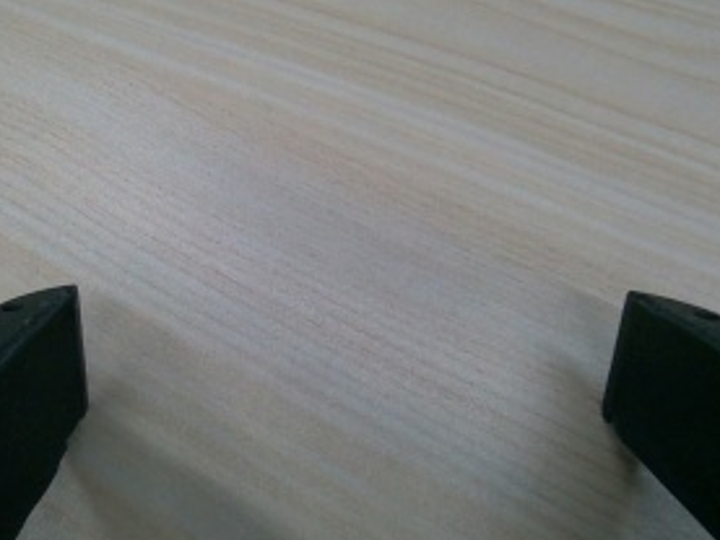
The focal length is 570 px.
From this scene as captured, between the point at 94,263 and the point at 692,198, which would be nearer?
the point at 94,263

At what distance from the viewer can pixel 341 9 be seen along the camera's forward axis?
0.480 feet

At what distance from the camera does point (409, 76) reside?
138 millimetres

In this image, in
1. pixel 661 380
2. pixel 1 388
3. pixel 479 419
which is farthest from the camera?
pixel 479 419

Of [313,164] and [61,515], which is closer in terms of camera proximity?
[61,515]

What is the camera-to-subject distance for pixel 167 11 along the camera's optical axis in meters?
0.140

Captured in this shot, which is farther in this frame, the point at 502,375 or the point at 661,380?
the point at 502,375

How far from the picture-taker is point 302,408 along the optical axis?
100 mm

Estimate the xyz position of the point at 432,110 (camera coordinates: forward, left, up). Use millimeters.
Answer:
(134, -16, 37)

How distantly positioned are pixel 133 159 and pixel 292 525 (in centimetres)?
8.1

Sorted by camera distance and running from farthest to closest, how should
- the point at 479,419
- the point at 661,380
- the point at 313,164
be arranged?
the point at 313,164 → the point at 479,419 → the point at 661,380

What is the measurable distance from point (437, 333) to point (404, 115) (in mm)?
53

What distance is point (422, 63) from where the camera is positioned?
14.0cm

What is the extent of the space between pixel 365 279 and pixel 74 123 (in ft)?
0.247

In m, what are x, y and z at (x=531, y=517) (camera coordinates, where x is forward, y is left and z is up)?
(0.096, -0.028, -0.041)

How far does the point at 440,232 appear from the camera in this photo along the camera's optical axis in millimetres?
119

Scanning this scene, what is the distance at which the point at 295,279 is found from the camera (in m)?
0.111

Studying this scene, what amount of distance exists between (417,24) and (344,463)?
0.109 m

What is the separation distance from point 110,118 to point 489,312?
9.3 centimetres

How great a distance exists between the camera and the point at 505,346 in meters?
0.109

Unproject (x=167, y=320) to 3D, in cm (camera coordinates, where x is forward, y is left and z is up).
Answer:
(10.4, 3.7, -1.0)

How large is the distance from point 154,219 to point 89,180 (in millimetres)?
18

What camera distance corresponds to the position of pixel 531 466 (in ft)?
0.328
